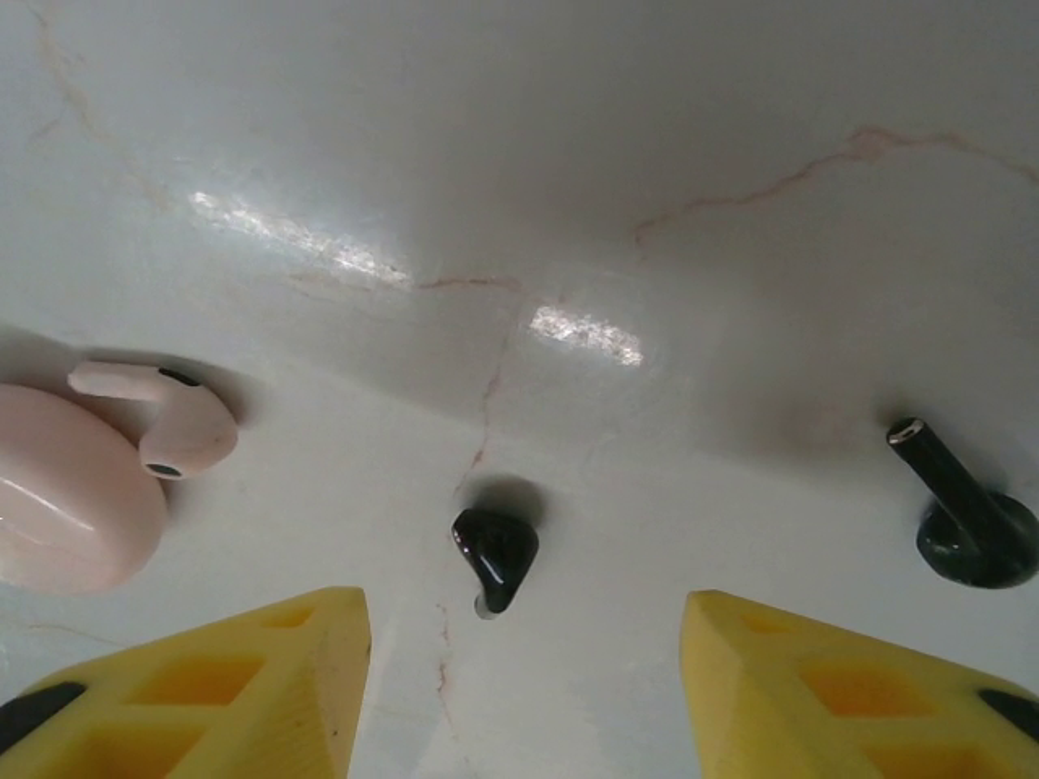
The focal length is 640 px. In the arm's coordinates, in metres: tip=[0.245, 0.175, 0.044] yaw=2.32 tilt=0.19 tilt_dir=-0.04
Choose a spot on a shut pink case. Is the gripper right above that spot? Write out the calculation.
Shut pink case: at (67, 487)
Spot straight below the gripper: (546, 484)
Gap right in the picture: about -0.085 m
Gap up in the picture: about 0.003 m
Picture right, in the arm's axes = (cos(yaw), sin(yaw)) = (cos(2.32), sin(2.32)) = (-0.681, 0.732)
Picture up, in the arm's axes = (-sin(yaw), cos(yaw)) = (-0.732, -0.681)
Move = gap right * picture right + gap up * picture up = -0.085 * (-0.681, 0.732) + 0.003 * (-0.732, -0.681) = (0.056, -0.064) m
New position = tip + move = (0.245, 0.175) + (0.056, -0.064) = (0.301, 0.111) m
Distance to move = sqrt(0.056^2 + (-0.064)^2) = 0.085 m
Lined up (within 0.02 m)? 0.085 >= 0.02, so no
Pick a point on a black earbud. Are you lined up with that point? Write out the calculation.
Black earbud: at (492, 555)
Spot straight below the gripper: (546, 484)
Gap right in the picture: about -0.008 m
Gap up in the picture: about -0.012 m
Picture right, in the arm's axes = (cos(yaw), sin(yaw)) = (cos(2.32), sin(2.32)) = (-0.681, 0.732)
Picture up, in the arm's axes = (-sin(yaw), cos(yaw)) = (-0.732, -0.681)
Move = gap right * picture right + gap up * picture up = -0.008 * (-0.681, 0.732) + (-0.012) * (-0.732, -0.681) = (0.014, 0.002) m
New position = tip + move = (0.245, 0.175) + (0.014, 0.002) = (0.259, 0.177) m
Distance to move = sqrt(0.014^2 + 0.002^2) = 0.014 m
Lined up (within 0.02 m)? 0.014 < 0.02, so yes
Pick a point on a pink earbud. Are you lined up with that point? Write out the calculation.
Pink earbud: at (171, 419)
Spot straight below the gripper: (546, 484)
Gap right in the picture: about -0.065 m
Gap up in the picture: about 0.014 m
Picture right, in the arm's axes = (cos(yaw), sin(yaw)) = (cos(2.32), sin(2.32)) = (-0.681, 0.732)
Picture up, in the arm's axes = (-sin(yaw), cos(yaw)) = (-0.732, -0.681)
Move = gap right * picture right + gap up * picture up = -0.065 * (-0.681, 0.732) + 0.014 * (-0.732, -0.681) = (0.034, -0.057) m
New position = tip + move = (0.245, 0.175) + (0.034, -0.057) = (0.279, 0.118) m
Distance to move = sqrt(0.034^2 + (-0.057)^2) = 0.066 m
Lined up (within 0.02 m)? 0.066 >= 0.02, so no
